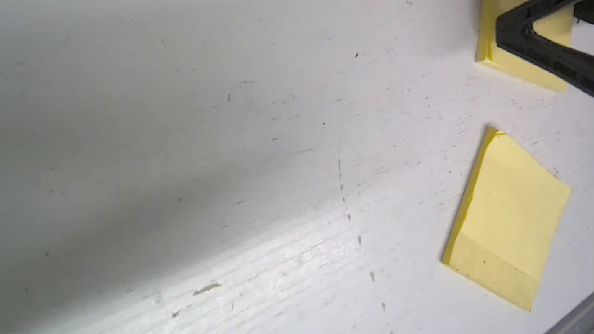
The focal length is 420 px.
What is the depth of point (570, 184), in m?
0.279
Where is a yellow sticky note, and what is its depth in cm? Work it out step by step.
Location: (514, 198)
Endpoints: (485, 287), (530, 155)
Span in the image = sqrt((530 - 485)**2 + (287 - 155)**2) = 139 px
Actual span ~ 7.8 cm
Distance from the camera = focal length * actual span / span in the image = 420 * 7.8 / 139 = 23.6 cm
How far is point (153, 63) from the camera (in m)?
0.149
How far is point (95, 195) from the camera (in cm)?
14.1
